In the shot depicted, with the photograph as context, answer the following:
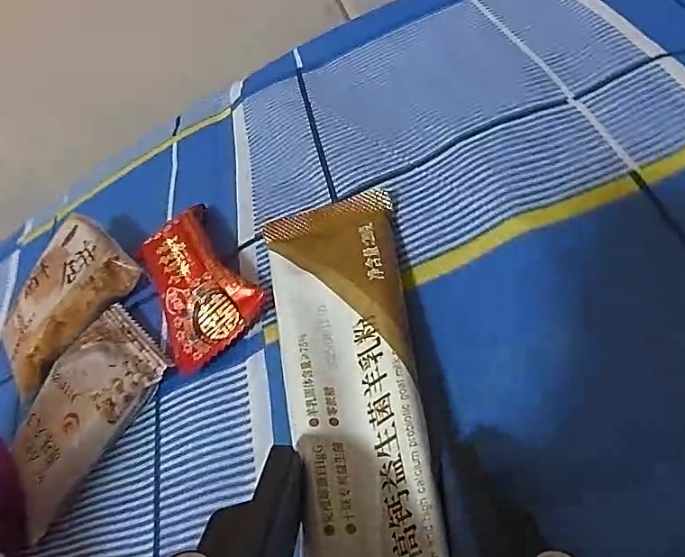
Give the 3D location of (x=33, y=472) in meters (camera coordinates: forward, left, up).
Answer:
(0.174, 0.116, -0.070)

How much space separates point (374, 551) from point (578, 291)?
8.3cm

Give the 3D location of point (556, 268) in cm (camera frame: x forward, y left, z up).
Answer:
(14.3, -5.8, 0.3)

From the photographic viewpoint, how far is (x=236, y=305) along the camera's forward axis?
178 millimetres

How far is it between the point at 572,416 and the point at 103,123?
1.126 ft

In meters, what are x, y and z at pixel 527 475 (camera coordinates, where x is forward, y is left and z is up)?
(0.114, -0.041, -0.044)

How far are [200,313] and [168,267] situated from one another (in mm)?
28

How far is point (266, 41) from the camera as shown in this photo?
33.0 centimetres

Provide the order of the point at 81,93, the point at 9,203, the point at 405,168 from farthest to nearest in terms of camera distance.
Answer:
the point at 9,203 → the point at 81,93 → the point at 405,168

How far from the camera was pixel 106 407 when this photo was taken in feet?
0.576

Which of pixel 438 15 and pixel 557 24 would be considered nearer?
pixel 557 24

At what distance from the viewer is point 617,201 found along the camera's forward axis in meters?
0.146

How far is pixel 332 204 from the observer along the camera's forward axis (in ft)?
0.618

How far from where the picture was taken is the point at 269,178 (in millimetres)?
226

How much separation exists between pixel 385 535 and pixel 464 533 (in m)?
0.028

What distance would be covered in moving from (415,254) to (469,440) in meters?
0.063

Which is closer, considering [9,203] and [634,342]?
[634,342]

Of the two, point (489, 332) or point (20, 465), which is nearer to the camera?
point (489, 332)

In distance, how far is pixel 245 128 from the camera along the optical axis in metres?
0.260

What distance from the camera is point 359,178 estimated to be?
0.200m

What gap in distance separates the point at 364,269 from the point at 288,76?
157 millimetres

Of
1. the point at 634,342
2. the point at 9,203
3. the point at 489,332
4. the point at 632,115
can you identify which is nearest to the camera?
the point at 634,342

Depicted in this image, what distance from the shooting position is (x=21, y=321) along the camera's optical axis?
0.728 feet
